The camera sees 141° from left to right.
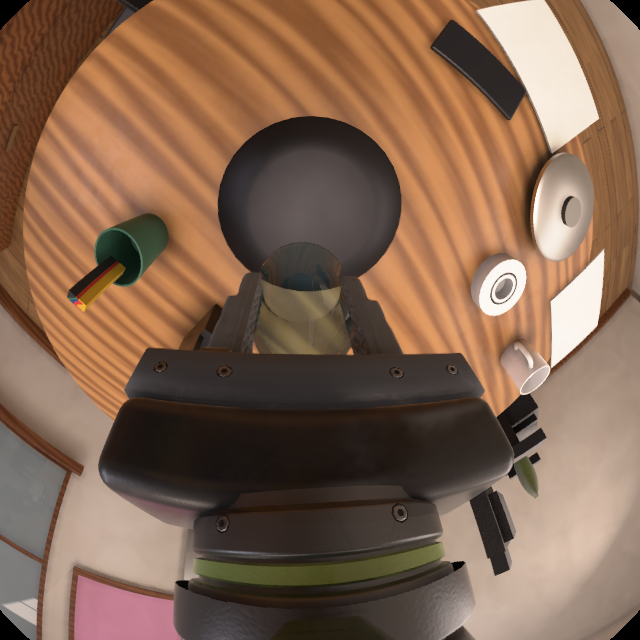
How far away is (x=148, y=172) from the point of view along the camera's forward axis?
9.17 inches

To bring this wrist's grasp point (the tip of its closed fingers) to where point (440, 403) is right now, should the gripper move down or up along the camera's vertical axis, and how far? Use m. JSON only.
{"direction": "down", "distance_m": 0.044}

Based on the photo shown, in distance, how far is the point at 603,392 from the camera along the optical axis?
1.281 metres

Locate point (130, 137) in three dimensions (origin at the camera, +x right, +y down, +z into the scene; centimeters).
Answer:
(-23.0, -22.2, 20.1)

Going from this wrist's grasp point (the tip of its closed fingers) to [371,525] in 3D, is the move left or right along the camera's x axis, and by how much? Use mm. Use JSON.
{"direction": "right", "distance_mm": 20}

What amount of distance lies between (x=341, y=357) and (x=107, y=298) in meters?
0.431

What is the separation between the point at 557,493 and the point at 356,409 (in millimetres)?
2650

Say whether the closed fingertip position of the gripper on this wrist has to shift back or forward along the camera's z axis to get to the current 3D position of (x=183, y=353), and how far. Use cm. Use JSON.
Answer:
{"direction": "back", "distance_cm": 8.9}

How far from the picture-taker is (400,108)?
218 millimetres

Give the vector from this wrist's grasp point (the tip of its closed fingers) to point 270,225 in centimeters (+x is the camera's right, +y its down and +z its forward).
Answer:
(-4.4, -8.5, 11.2)

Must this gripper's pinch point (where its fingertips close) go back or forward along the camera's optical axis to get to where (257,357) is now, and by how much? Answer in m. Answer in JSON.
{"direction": "back", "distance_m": 0.087}

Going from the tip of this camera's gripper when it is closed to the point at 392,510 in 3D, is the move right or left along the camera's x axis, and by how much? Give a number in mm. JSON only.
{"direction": "right", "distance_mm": 24}

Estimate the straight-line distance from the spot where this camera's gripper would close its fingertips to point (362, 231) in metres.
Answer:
0.161

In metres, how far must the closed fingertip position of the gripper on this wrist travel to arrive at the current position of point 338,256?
0.155

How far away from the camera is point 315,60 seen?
0.181m

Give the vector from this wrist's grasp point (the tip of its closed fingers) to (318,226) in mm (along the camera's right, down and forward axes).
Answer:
(10, -85, 118)

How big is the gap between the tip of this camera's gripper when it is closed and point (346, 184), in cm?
16.1

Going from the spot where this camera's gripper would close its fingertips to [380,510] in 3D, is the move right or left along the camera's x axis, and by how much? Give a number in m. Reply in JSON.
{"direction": "right", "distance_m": 0.022}

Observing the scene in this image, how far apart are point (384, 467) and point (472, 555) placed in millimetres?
2688

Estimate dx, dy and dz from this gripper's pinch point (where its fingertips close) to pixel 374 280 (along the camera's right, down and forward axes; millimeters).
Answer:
(86, -34, 188)
